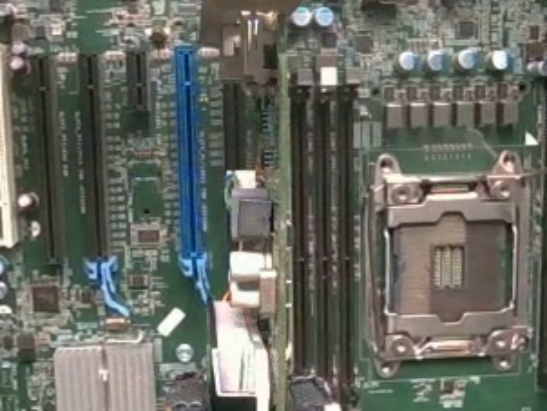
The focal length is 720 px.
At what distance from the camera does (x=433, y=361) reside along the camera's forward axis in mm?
340

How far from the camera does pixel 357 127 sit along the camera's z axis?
0.319 metres

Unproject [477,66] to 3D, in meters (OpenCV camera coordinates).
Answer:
(0.089, -0.062, 0.323)

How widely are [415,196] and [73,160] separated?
0.498 feet

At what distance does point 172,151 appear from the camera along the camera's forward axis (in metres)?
0.310

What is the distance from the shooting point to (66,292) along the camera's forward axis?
1.023 ft

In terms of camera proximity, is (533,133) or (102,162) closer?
(102,162)

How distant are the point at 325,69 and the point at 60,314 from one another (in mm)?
157

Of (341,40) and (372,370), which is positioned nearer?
(341,40)

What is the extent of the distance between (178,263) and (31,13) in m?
0.126

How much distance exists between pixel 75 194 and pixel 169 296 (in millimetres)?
62

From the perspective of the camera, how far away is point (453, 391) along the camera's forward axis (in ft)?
1.126

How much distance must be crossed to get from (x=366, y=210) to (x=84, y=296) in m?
0.131

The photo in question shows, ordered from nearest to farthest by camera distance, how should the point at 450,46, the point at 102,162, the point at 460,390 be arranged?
the point at 102,162 < the point at 450,46 < the point at 460,390

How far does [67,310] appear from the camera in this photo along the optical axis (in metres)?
0.313

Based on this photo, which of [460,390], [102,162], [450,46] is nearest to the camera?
[102,162]

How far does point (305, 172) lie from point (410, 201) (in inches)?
1.91

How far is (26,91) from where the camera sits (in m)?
0.295

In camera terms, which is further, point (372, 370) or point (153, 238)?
point (372, 370)

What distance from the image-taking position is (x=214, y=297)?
31.9 centimetres

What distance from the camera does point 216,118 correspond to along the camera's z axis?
30.9 cm

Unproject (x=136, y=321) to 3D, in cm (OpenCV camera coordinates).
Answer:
(-6.2, 5.2, 31.8)

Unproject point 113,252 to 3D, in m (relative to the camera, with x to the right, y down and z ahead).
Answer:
(-0.071, 0.021, 0.312)
